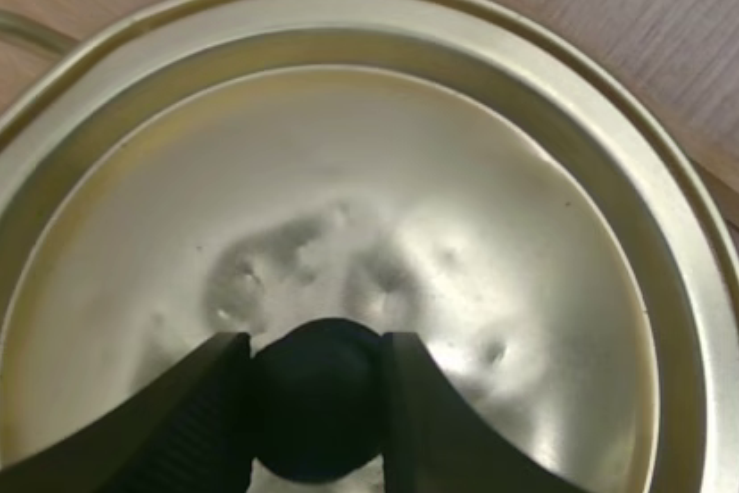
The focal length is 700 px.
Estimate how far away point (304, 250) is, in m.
0.14
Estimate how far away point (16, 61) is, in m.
0.23
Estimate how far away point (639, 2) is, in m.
0.22
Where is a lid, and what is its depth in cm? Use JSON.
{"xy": [345, 192], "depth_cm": 14.7}
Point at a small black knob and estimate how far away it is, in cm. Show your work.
Position in the image: (316, 409)
Endpoints: (318, 320), (318, 483)
Span in pixels = 483 - 320 = 163 px
Physical span ≈ 2.7 cm
Depth = focal length * physical span / span in pixels = 700 * 2.7 / 163 = 11.6 cm
